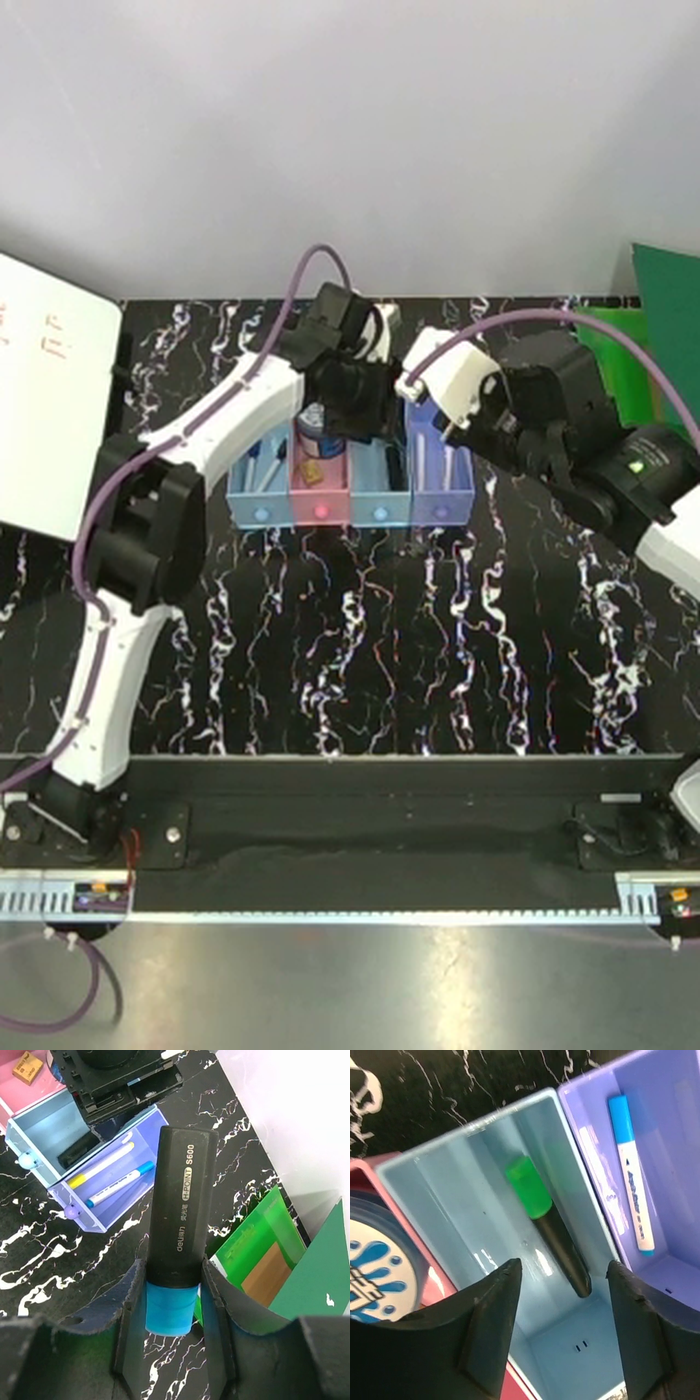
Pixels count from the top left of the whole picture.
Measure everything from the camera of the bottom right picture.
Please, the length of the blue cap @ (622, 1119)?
3.0 cm
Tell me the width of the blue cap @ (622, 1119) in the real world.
1.2 cm
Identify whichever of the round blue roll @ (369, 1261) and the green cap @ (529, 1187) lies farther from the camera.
the green cap
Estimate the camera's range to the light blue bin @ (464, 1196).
17.7 cm
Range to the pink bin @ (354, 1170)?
9.9 cm
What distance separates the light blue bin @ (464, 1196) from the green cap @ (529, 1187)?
4.2 cm
